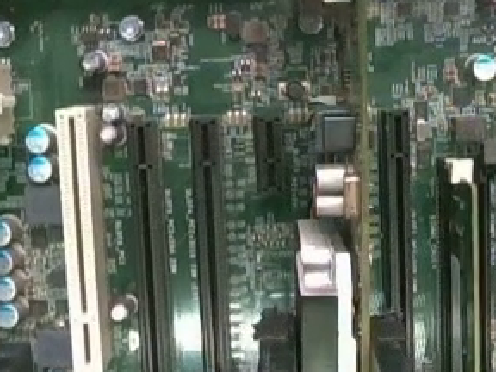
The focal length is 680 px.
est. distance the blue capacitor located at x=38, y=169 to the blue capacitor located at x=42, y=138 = 1cm
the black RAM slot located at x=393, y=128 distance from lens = 22cm
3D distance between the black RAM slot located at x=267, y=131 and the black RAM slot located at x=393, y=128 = 4cm
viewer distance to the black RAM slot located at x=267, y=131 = 22cm
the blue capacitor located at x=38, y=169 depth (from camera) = 22cm
